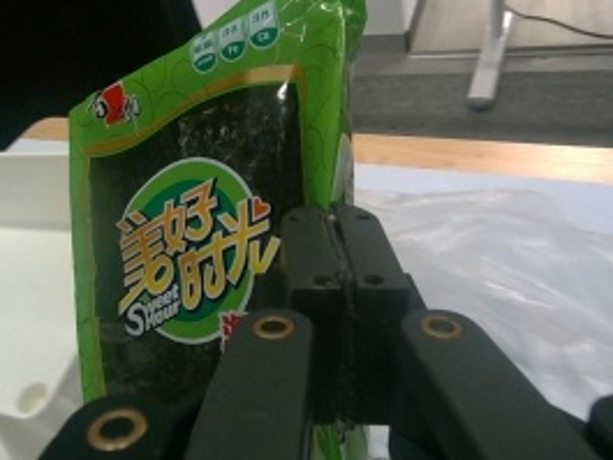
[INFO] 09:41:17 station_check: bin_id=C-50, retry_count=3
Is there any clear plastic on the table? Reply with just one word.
Yes
Say whether the packet at (197, 241) is located less than 100mm from the camera that shot this. Return a boolean.
False
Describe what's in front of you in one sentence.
My black gripper is closed on the edge of a green packet with Chinese lettering, with a white tray to the left and clear plastic lying on the table to the right.
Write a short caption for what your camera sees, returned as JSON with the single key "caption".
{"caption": "A dark gripper holding a green snack packet by its edge"}
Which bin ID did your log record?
Bin C-50
